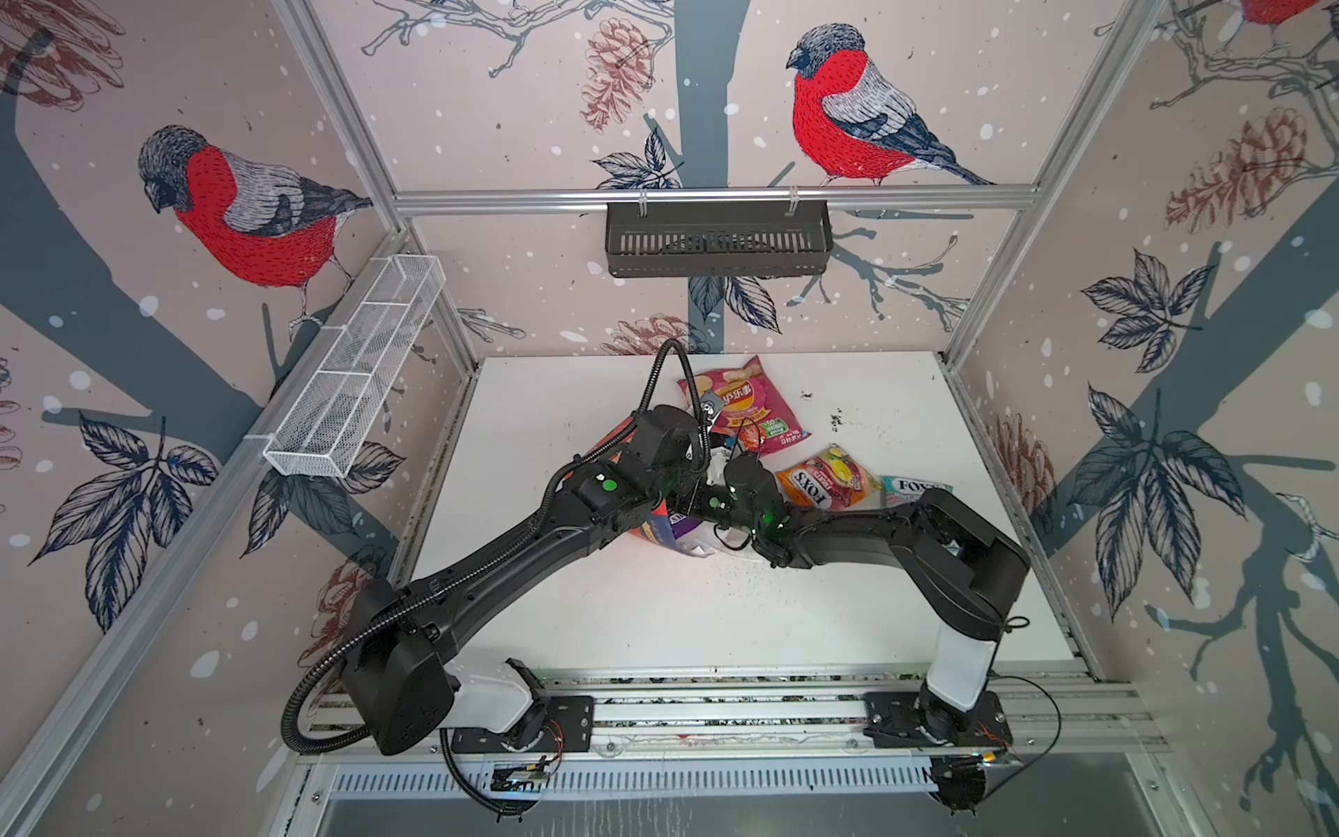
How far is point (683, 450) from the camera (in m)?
0.590
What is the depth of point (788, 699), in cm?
77.9
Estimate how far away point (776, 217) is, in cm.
95.8
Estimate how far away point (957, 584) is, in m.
0.479
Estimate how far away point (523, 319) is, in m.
1.196
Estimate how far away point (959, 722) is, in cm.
64.4
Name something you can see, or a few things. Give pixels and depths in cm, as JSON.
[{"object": "aluminium frame crossbar", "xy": [402, 204], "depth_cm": 94.2}]
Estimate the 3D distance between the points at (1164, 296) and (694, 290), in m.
0.780
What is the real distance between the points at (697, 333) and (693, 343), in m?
0.027
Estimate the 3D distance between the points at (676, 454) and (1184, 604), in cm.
71.1
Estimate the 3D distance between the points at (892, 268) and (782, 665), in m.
0.818
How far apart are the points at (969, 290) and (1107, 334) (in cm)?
37.0
